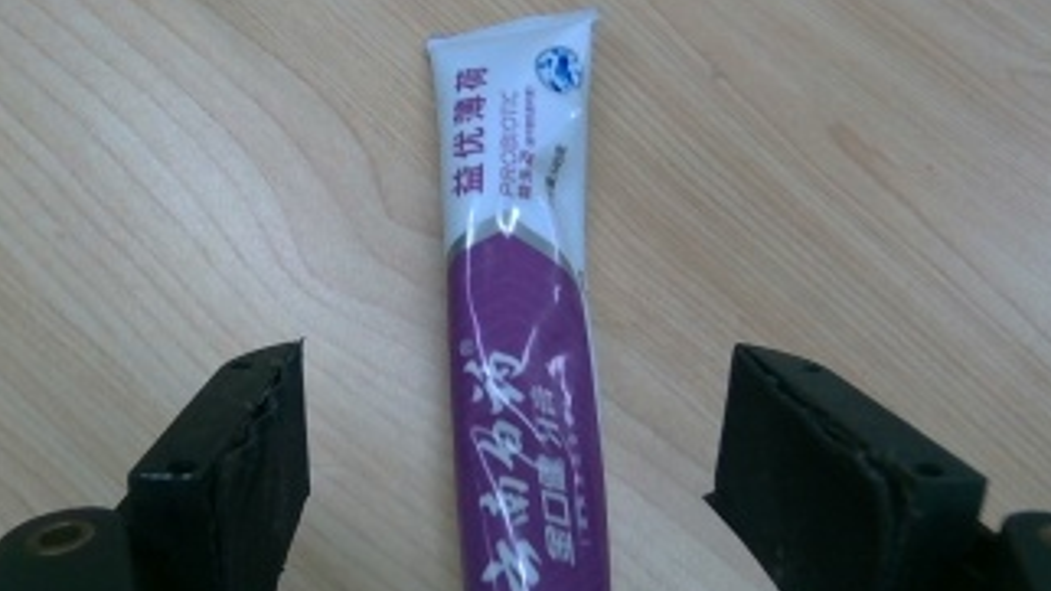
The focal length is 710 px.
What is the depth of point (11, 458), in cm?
16.1
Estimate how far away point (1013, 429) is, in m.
0.183
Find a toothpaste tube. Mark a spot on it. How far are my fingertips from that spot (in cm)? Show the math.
Where the fingertips would meet: pixel (508, 387), depth ≈ 11.2 cm
Toothpaste tube: pixel (514, 70), depth ≈ 17.6 cm
Forward = object depth - fingertip depth = 17.6 - 11.2 = 6.4 cm
Right of the fingertips ≈ 0.6 cm
Down from the fingertips ≈ -7.5 cm
Total distance = sqrt(forward^2 + right^2 + down^2) = sqrt(6.4^2 + 0.6^2 + (-7.5)^2) = 9.9 cm
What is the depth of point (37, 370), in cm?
16.7
